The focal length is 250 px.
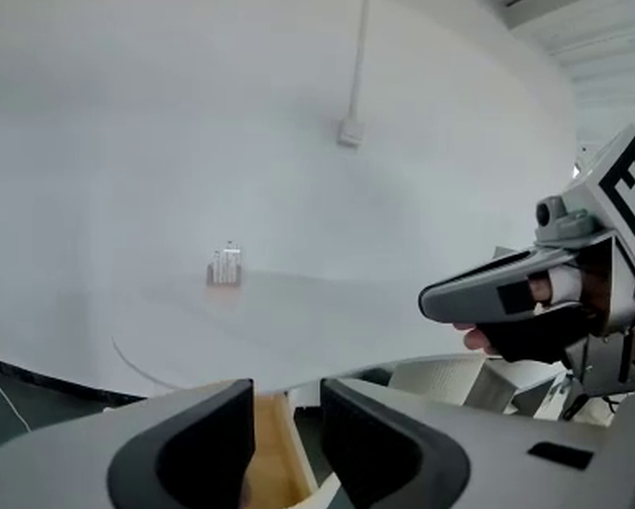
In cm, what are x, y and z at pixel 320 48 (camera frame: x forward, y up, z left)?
(82.4, 82.0, -2.7)

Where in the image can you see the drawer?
[271,450]

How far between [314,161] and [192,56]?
614 mm

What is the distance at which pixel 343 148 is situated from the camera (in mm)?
936

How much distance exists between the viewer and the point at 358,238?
3.396 ft

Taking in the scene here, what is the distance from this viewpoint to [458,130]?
107.5 cm

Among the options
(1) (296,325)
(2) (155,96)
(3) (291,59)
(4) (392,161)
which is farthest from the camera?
(4) (392,161)

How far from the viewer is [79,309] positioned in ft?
2.484

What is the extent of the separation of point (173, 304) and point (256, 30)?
40.02 inches

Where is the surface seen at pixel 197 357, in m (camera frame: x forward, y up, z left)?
(0.389, -0.183, 0.210)

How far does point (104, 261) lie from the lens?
0.762 meters

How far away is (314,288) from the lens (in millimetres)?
887

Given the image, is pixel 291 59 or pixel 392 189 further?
pixel 392 189

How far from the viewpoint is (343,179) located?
963 millimetres

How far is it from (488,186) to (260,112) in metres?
1.206

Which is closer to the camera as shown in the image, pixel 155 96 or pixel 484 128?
pixel 155 96

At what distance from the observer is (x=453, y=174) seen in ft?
3.657

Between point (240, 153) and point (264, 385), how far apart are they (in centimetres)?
77.1
